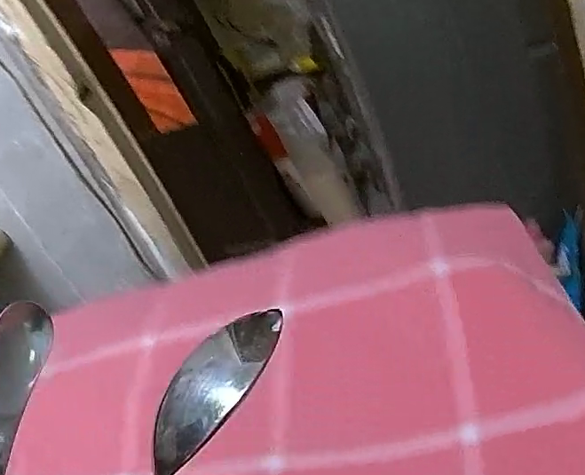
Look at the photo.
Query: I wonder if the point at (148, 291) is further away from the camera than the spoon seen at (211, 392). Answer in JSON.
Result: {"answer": true}
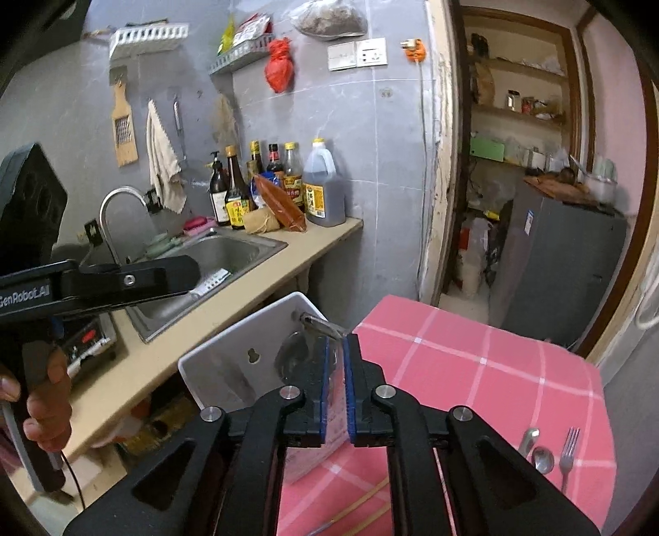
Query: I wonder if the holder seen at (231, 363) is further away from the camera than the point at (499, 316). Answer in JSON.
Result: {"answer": false}
